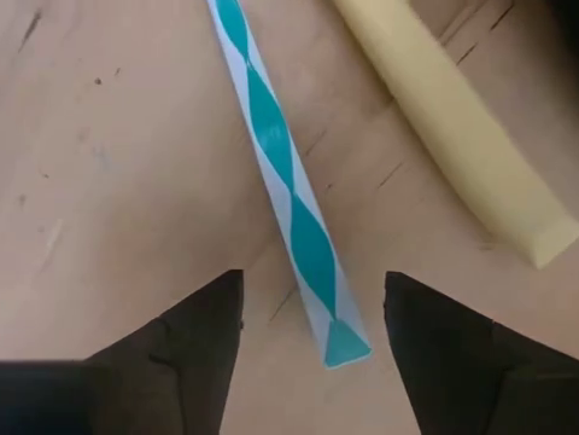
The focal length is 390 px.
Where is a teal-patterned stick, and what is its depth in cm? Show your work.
Position in the image: (329, 306)
Edges: (267, 185), (304, 172)
Apparent size = √((304 − 267)² + (185 − 172)²) = 39 px
True size ≈ 1.1 cm
Distance from the camera = focal length × true size ÷ apparent size = 390 × 1.1 ÷ 39 = 11.0 cm
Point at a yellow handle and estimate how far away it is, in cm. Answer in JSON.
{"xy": [507, 195], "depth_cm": 10.7}
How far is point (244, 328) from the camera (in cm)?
12.0
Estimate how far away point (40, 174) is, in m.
0.109
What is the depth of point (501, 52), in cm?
11.0
